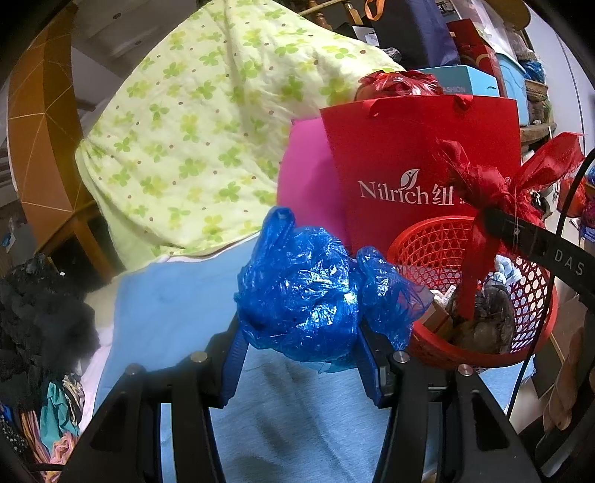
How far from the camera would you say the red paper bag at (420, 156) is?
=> Roughly 0.267 metres.
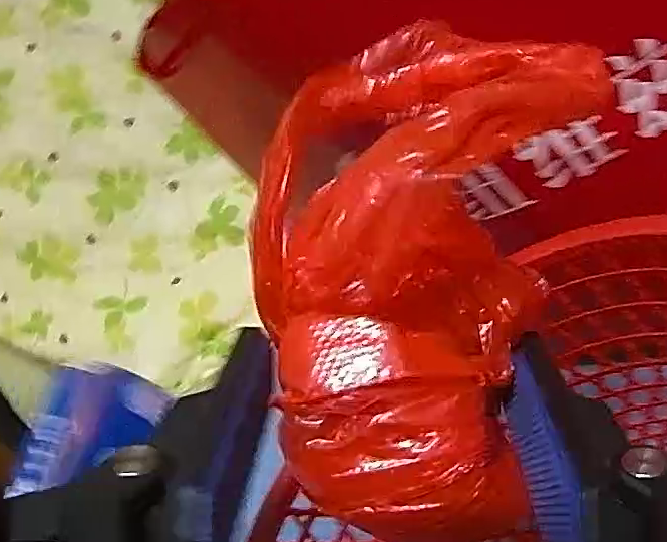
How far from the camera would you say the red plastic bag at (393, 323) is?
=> Roughly 0.099 metres.
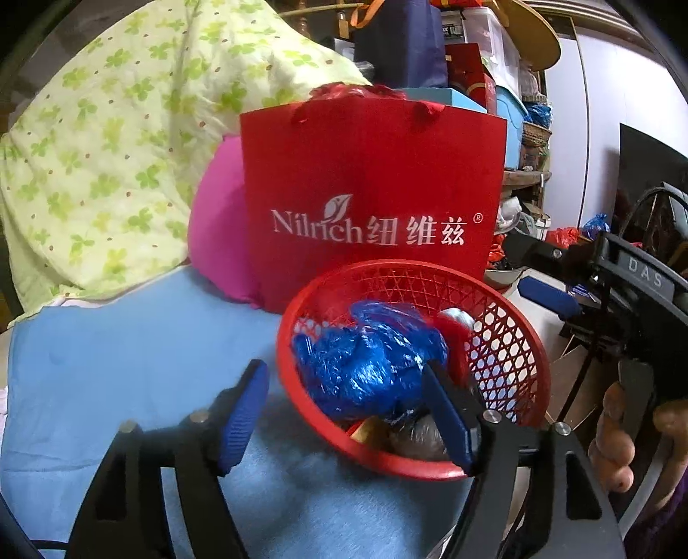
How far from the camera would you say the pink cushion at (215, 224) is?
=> Roughly 0.442 metres.
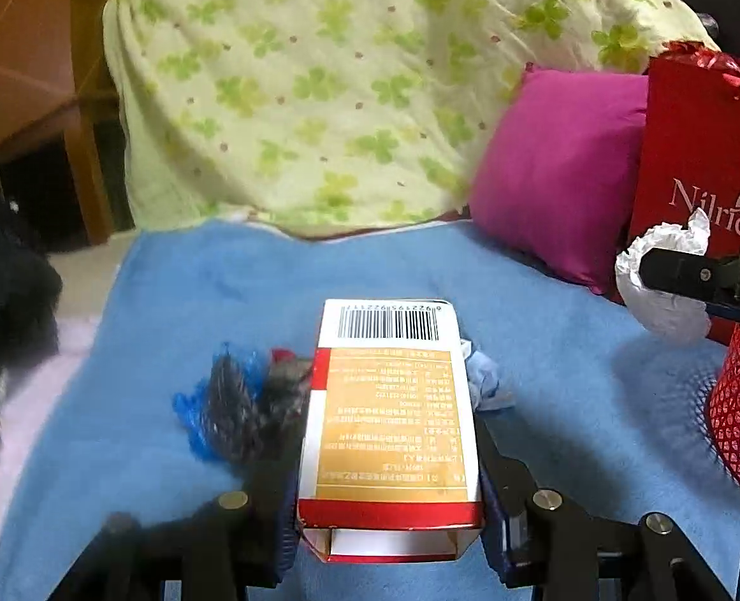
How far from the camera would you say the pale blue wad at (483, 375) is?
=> Roughly 0.319 metres.
